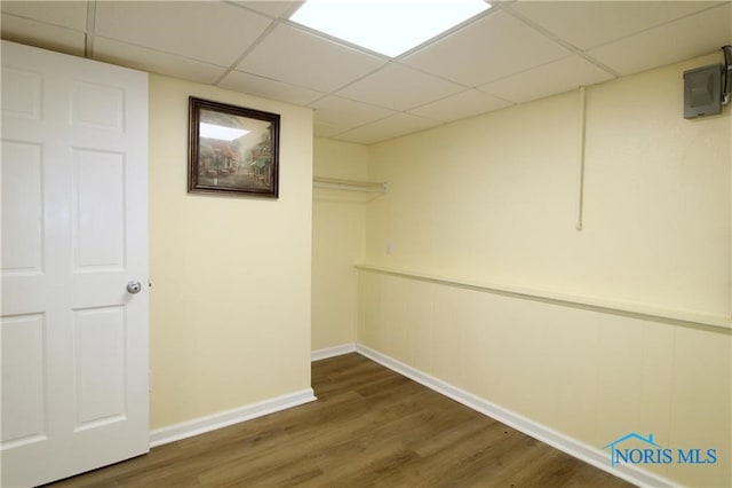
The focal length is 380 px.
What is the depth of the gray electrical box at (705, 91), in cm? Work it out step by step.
Edge pixels: (703, 66), (703, 117)
Actual size ≈ 25.6 cm
Size in pixels = 117 - 66 = 51 px
Depth = focal length × actual size / size in pixels = 380 × 25.6 / 51 = 190.7 cm
